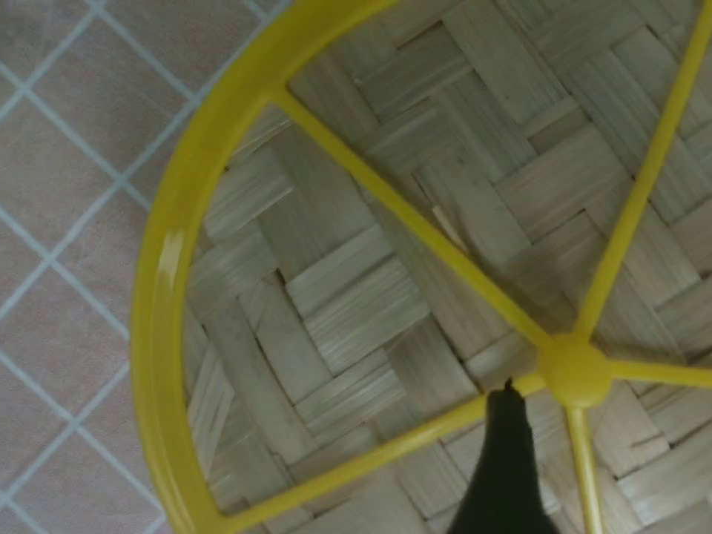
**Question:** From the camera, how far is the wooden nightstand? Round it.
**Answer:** The camera can't see the wooden nightstand from here.

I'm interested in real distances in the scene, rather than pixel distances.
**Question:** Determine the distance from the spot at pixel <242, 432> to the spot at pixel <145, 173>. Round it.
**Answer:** The distance separating the spot at pixel <242, 432> and the spot at pixel <145, 173> is roughly 4 inches.

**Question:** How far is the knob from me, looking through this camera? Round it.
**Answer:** The range from the camera to the knob is 7 inches.

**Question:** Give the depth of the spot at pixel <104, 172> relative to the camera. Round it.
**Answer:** The depth of the spot at pixel <104, 172> is 9 inches.

